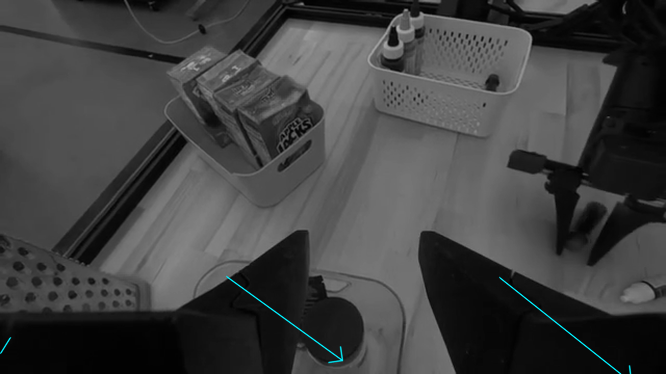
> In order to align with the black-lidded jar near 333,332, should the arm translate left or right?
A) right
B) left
B) left
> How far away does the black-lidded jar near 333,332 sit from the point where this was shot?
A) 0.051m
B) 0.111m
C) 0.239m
C) 0.239m
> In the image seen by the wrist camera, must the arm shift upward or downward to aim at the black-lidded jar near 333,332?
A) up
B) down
B) down
